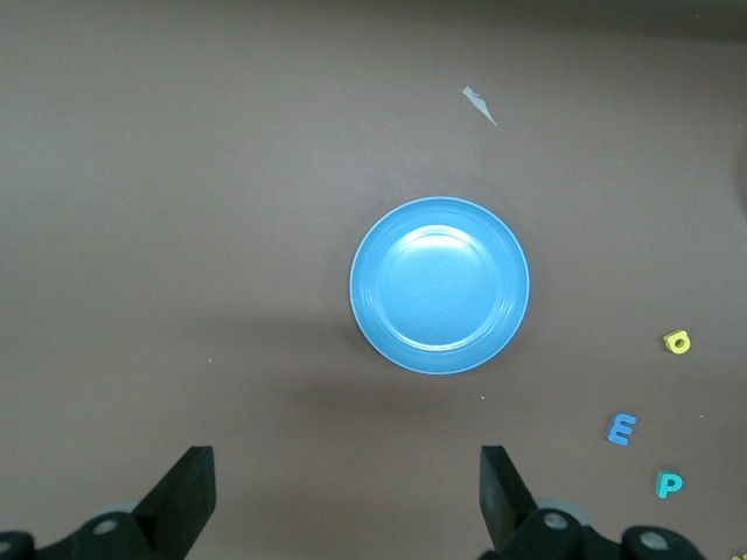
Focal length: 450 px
Is the blue plate more than 350 mm in width?
1) Yes 2) No
Answer: 2)
Along the viewing direction, how far away is the white scrap @ (x=468, y=92)?
1) 1824 mm 2) 959 mm 3) 504 mm
Answer: 3)
